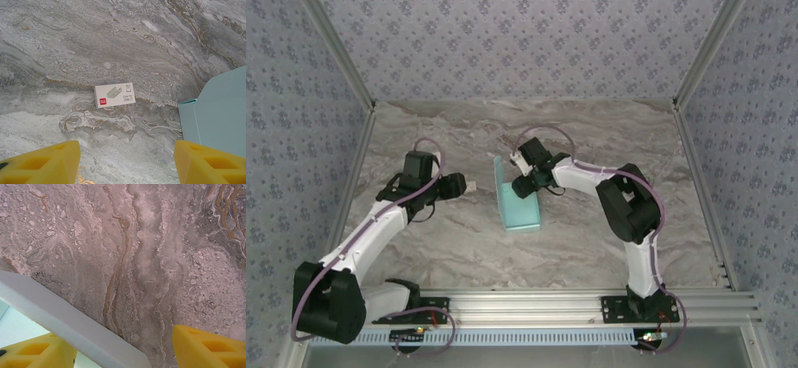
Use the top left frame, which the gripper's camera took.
**Question:** What side-to-side motion aligns the claw with the staple box at (114, 95)? Measure in millimeters.
**Answer:** Best guess: 17 mm left.

**Question:** how far do the fingers have to go forward to get to the staple box at (114, 95)
Measure in millimeters.
**Answer:** The staple box at (114, 95) is 118 mm ahead.

